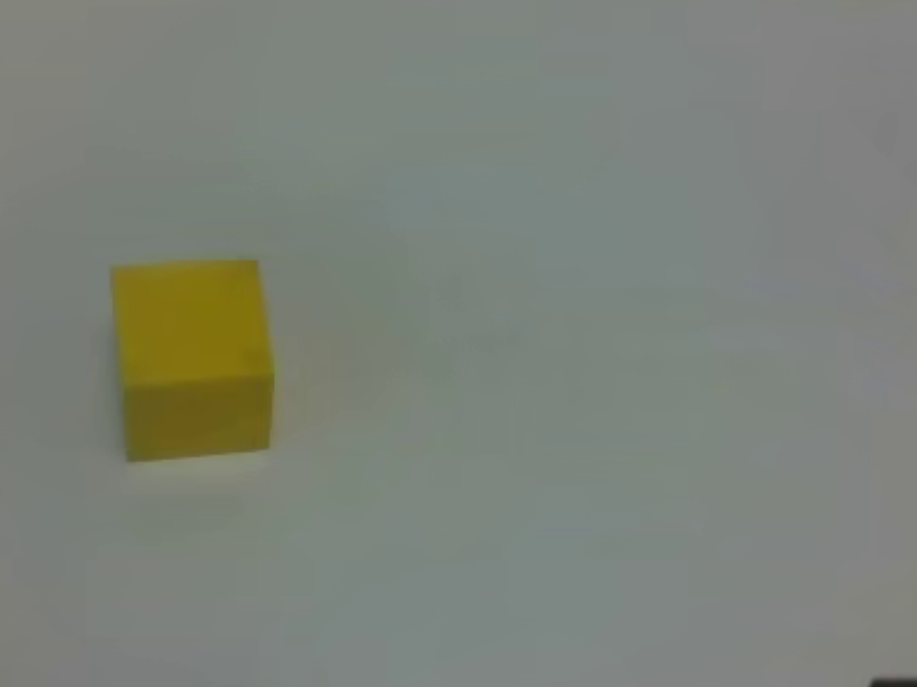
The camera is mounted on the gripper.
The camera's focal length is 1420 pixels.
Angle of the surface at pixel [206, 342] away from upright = 90 deg
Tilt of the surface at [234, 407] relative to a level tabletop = 88 deg
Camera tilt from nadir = 38 deg
